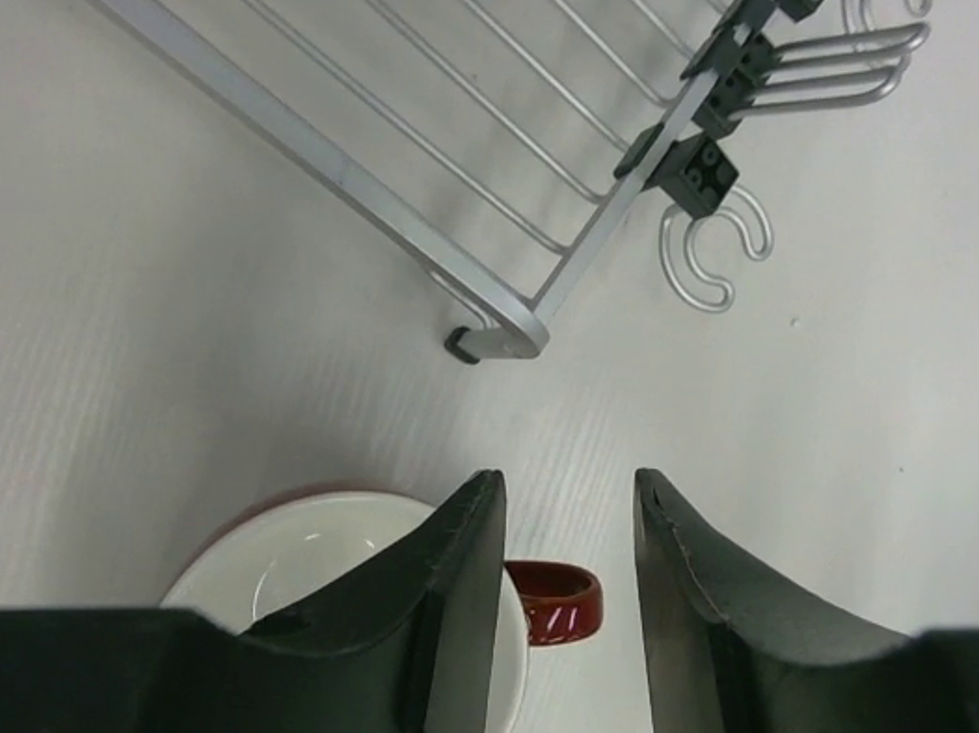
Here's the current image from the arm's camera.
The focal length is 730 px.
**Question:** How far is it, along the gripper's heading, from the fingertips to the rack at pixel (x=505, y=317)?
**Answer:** 65 mm.

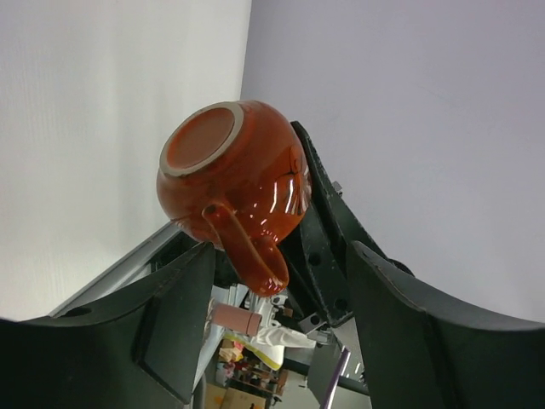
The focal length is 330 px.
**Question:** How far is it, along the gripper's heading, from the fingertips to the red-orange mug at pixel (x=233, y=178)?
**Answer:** 22 mm.

